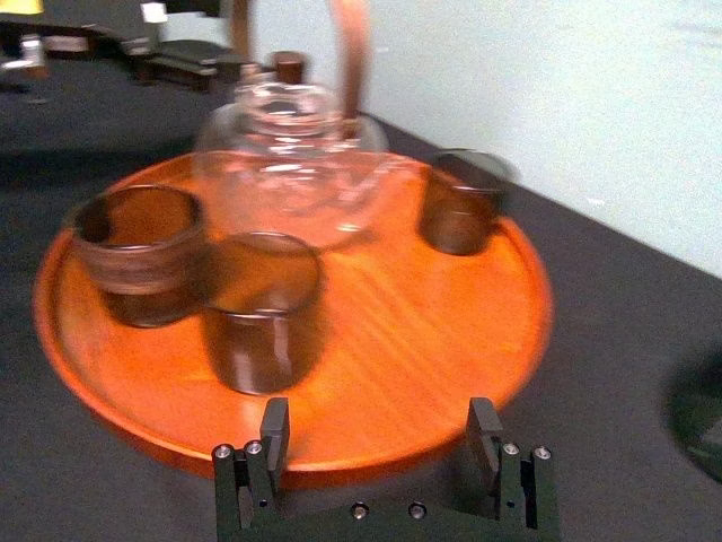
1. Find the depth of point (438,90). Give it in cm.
51.0 centimeters
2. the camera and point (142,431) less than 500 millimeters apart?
Yes
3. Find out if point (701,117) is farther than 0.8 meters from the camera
No
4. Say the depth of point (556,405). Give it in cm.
25.5 centimeters
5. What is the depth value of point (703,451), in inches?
9.0 inches
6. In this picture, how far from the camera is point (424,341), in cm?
27.8 centimeters
